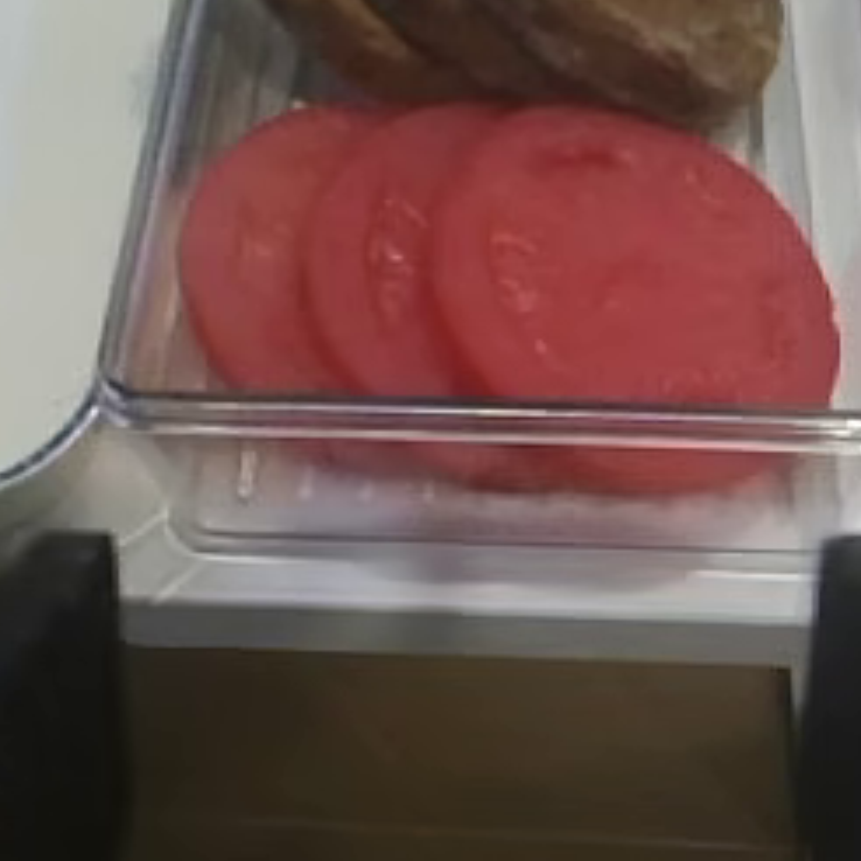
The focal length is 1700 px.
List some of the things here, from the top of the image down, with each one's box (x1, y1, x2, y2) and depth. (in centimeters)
red tomato slice: [304, 102, 525, 483]; 29.5 cm
red tomato slice: [430, 108, 840, 494]; 31.0 cm
red tomato slice: [178, 108, 374, 396]; 30.9 cm

